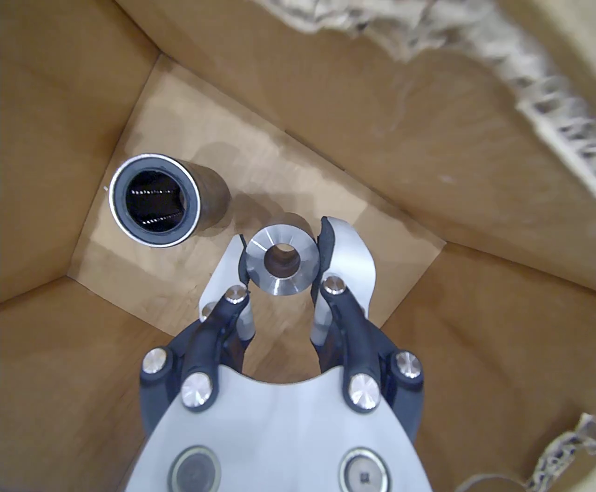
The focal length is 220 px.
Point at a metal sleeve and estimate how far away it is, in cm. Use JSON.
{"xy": [302, 275], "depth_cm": 10.3}
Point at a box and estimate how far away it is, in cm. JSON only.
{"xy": [69, 115], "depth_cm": 12.5}
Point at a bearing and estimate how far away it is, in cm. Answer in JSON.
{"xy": [210, 195], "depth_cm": 13.7}
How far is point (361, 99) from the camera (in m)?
0.07
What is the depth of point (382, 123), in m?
0.08
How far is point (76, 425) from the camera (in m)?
0.11
